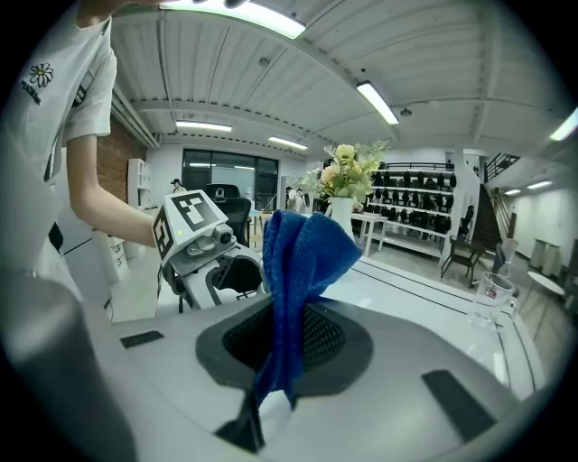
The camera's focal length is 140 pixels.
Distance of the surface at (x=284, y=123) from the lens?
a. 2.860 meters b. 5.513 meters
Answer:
a.
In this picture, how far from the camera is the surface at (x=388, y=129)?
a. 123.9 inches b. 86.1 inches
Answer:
b.
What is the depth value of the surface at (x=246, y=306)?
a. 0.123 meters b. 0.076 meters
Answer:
b.
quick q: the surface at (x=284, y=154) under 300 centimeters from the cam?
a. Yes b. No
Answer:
b.
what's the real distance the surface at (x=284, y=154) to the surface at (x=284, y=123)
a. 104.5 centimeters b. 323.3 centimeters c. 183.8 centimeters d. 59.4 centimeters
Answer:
c.
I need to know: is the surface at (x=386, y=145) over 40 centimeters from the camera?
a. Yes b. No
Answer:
b.
